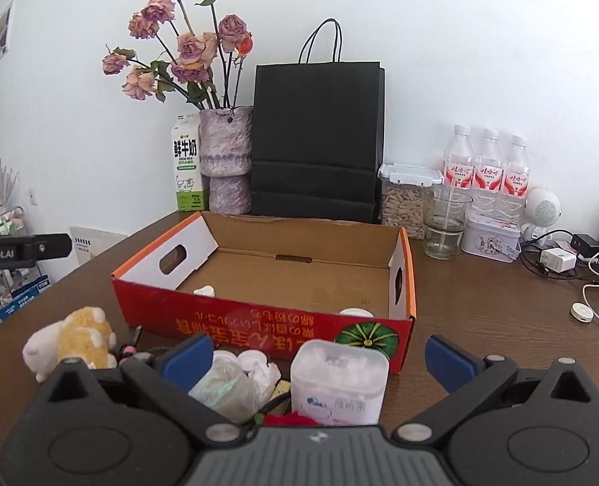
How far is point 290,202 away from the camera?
65.3cm

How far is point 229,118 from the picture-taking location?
2.044ft

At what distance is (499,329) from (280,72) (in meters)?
0.574

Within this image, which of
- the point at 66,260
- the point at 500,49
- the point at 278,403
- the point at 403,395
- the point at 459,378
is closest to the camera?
the point at 459,378

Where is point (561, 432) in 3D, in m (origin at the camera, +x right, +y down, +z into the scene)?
(0.052, 0.037, 0.041)

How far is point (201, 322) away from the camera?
318 mm

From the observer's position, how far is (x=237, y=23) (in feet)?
1.601

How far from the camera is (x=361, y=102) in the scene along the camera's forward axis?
52.9cm

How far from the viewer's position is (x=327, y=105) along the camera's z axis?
560mm

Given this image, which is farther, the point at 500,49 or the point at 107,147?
the point at 107,147

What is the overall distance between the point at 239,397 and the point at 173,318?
14.3 centimetres

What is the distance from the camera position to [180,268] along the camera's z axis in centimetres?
44.8

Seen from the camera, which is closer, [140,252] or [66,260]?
[140,252]

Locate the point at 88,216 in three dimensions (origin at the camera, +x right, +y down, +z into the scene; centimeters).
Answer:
(-83.8, -11.5, 109.6)

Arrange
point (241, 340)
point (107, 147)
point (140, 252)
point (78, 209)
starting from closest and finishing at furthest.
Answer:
point (241, 340), point (140, 252), point (107, 147), point (78, 209)

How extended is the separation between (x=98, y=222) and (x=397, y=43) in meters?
1.147

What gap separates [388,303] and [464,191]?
1.053ft

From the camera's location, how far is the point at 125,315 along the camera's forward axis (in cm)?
35.1

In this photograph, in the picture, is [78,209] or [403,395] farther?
[78,209]

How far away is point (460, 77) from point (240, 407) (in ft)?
2.200

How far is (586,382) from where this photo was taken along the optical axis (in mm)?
55

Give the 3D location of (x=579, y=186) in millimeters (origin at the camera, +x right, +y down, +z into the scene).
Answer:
(609, -136, 514)

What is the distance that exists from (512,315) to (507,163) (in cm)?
33.6
